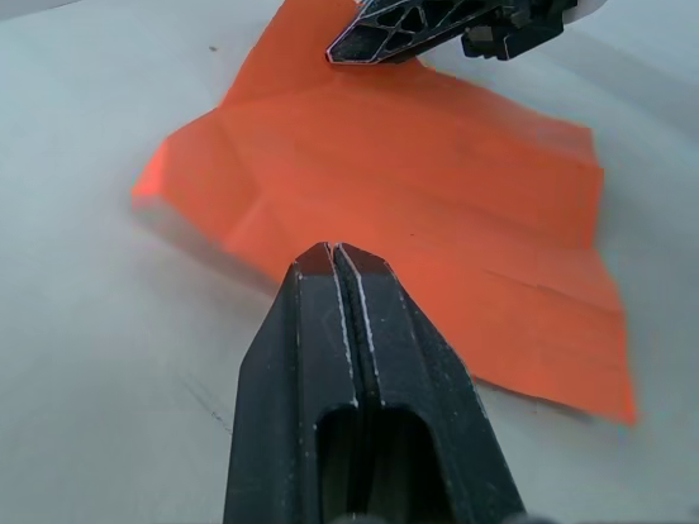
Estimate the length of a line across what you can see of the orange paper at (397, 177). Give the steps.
Actual span ~ 14.5 cm
Edge pixels: (232, 88), (617, 297)
Span in pixels = sqrt((617 - 232)**2 + (297 - 88)**2) = 438 px
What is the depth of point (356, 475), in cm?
6.2
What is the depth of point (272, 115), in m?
0.169
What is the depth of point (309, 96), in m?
0.180
